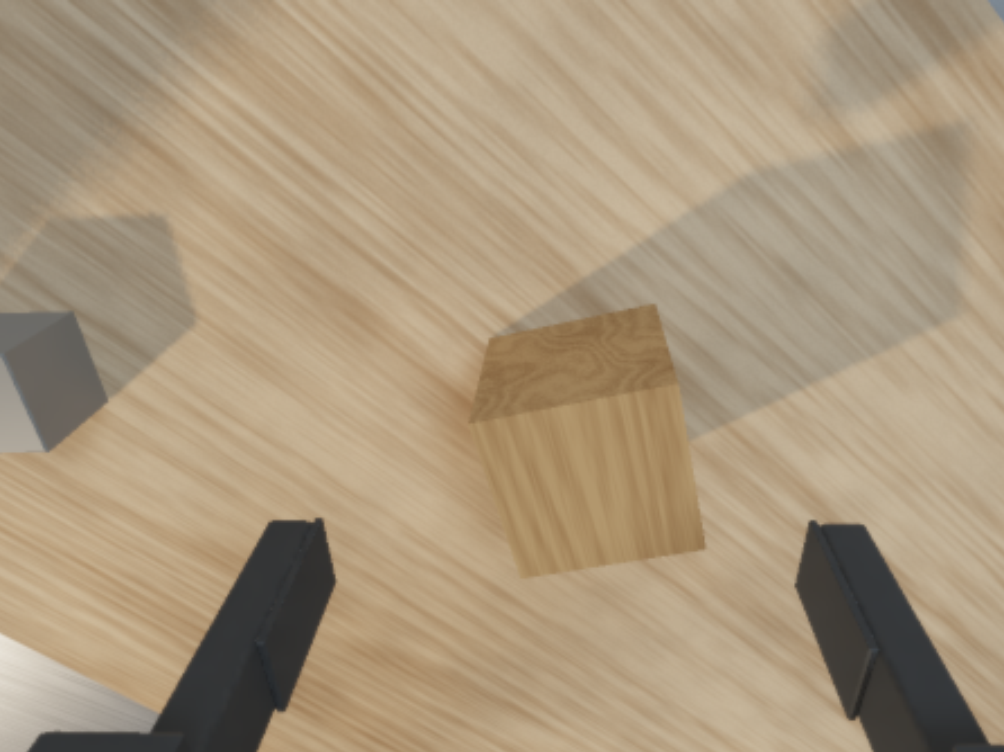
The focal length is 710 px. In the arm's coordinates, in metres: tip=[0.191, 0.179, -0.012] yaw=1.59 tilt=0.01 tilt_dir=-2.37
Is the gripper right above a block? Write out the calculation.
Block: pixel (586, 444)
Spot straight below the gripper: (564, 464)
Gap right in the picture ≈ 0.005 m
Gap up in the picture ≈ 0.006 m
Picture right, in the arm's axes = (cos(yaw), sin(yaw)) = (cos(1.59), sin(1.59)) = (-0.019, 1.000)
Picture up, in the arm's axes = (-sin(yaw), cos(yaw)) = (-1.000, -0.019)
Move = gap right × picture right + gap up × picture up = 0.005 × (-0.019, 1.000) + 0.006 × (-1.000, -0.019) = (-0.006, 0.005) m
Goal = tip + move = (0.191, 0.179) + (-0.006, 0.005) = (0.185, 0.184) m
Length of the move = √((-0.006)² + 0.005²) = 0.008 m
Lined up (within 0.02 m)? 0.008 < 0.02, so yes
